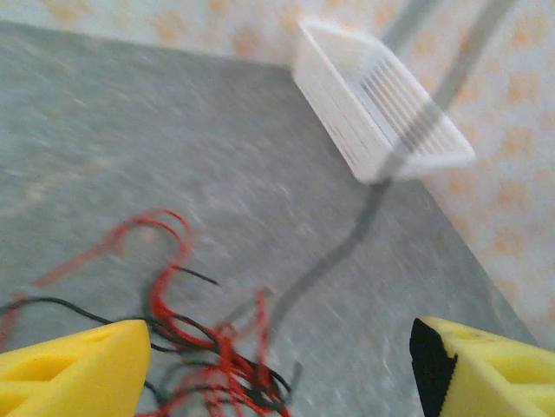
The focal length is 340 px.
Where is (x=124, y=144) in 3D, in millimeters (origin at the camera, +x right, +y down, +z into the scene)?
(-180, -78, 411)

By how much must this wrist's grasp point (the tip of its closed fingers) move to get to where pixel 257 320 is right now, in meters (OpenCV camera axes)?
(-0.017, 0.082, 0.266)

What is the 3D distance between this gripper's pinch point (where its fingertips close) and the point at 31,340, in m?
0.265

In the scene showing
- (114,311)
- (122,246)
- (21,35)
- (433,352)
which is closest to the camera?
(433,352)

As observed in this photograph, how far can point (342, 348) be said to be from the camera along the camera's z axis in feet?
1.269

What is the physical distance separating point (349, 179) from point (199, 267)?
0.324 meters

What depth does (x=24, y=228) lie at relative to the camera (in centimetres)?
30.7

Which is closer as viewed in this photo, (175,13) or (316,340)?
(316,340)

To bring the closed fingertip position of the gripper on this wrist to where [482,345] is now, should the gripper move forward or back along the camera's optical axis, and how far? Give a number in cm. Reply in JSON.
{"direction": "back", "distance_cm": 2.1}

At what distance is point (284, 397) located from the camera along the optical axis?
0.320m

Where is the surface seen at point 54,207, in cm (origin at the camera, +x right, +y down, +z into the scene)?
(-21.4, -0.2, 33.1)

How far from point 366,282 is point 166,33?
49.1cm

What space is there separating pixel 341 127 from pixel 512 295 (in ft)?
1.495

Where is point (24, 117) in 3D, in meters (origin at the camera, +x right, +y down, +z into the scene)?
(-0.273, -0.100, 0.371)

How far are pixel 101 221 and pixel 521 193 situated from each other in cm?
67.9

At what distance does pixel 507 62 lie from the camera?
607 millimetres

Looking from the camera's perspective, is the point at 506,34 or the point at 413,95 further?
the point at 413,95

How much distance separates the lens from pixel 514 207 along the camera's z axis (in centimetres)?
62.1

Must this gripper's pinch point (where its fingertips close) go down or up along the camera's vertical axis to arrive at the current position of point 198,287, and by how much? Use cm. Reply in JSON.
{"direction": "down", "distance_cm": 4.6}

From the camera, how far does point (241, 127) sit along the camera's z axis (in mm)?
530

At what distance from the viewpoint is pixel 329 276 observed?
438mm

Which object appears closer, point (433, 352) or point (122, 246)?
point (433, 352)

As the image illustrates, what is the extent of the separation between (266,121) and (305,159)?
3.64 inches

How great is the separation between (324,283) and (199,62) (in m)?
0.422

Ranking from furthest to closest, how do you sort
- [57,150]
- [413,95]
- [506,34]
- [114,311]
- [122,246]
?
[413,95] → [506,34] → [57,150] → [122,246] → [114,311]

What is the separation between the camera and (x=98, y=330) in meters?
0.085

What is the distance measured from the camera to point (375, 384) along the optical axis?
379mm
